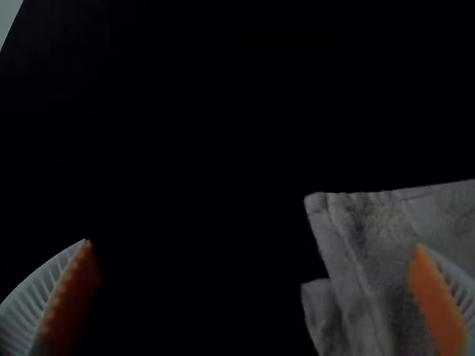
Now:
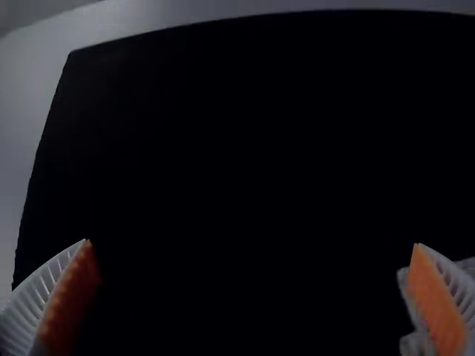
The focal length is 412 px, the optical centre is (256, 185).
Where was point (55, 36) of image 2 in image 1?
out of view
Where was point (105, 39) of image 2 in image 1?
out of view
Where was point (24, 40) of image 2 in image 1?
out of view
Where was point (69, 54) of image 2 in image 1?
out of view
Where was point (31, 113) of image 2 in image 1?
out of view
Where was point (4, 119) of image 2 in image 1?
out of view
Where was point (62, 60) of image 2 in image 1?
out of view
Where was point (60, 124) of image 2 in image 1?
[26, 28]
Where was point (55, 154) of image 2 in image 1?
[16, 57]
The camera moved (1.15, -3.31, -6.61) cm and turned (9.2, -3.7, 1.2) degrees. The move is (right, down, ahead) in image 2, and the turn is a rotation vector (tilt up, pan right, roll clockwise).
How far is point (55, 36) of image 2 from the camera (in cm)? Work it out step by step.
In image 1: out of view, so can't triangulate
Estimated depth ≈ 64.8 cm
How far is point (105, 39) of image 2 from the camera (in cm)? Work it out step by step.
In image 1: out of view, so can't triangulate
Estimated depth ≈ 60.7 cm
